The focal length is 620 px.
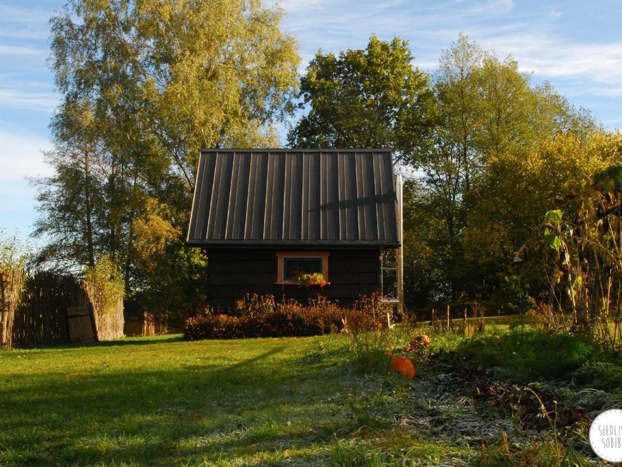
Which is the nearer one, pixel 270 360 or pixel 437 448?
pixel 437 448

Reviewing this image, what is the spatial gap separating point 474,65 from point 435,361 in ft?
91.4

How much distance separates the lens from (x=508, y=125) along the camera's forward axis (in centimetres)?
3153

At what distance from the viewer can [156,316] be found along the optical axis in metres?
27.9

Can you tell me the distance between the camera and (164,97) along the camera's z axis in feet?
84.1

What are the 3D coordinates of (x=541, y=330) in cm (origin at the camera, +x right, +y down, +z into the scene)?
(306, 129, 829)

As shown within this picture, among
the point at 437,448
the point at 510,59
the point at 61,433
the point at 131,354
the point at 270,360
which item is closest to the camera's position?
the point at 437,448

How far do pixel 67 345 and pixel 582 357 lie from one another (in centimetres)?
1393

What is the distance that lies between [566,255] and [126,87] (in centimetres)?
2360

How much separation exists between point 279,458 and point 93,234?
1028 inches

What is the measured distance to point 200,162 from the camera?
716 inches

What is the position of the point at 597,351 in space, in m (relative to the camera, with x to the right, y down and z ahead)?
(2.93, 1.21, 6.42)

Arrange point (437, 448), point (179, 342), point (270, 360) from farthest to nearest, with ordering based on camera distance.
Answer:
point (179, 342) > point (270, 360) > point (437, 448)

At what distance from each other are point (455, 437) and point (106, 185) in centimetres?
2648

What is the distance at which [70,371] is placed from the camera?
9.41m

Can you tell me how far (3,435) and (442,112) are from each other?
29893 millimetres

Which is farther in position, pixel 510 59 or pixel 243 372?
pixel 510 59

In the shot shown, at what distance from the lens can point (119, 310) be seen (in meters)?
21.6

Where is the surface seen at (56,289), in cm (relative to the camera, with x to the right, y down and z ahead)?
(-745, 164, 1798)

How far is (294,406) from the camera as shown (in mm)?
6181

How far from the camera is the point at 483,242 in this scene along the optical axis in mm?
25569

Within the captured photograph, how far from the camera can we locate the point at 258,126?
97.3ft

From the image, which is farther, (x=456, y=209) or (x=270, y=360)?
(x=456, y=209)
